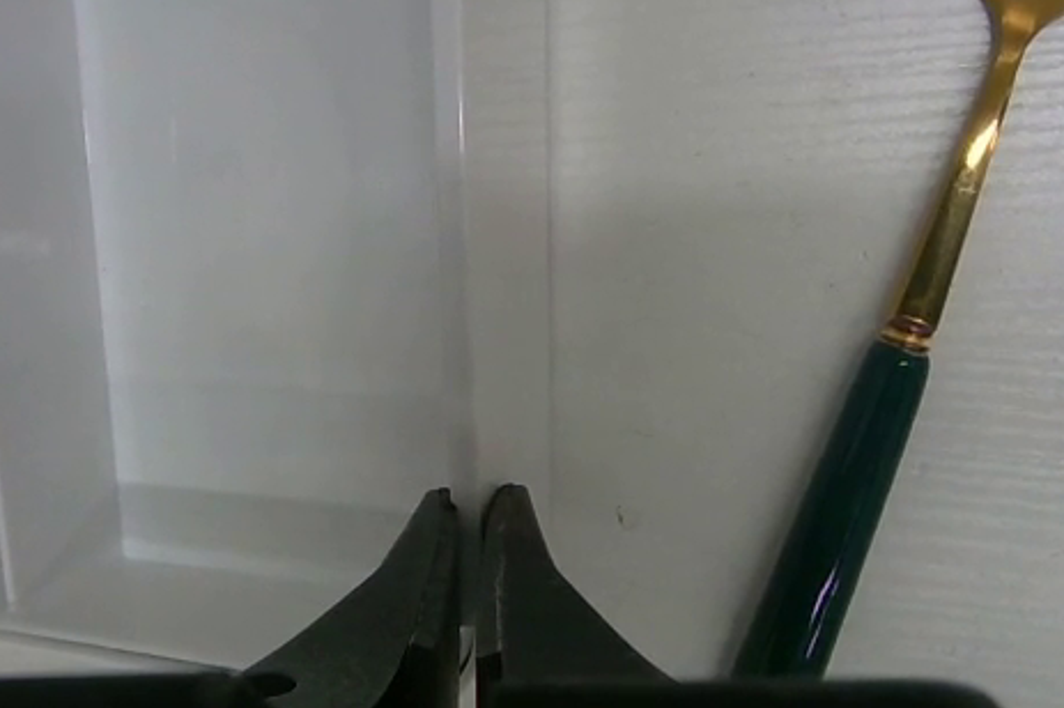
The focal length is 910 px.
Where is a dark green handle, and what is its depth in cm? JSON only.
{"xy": [807, 601], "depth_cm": 16.0}
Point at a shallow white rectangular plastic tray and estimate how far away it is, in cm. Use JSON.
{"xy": [249, 187], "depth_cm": 18.6}
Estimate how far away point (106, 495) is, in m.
0.214
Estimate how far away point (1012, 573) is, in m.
0.154
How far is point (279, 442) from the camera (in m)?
0.197
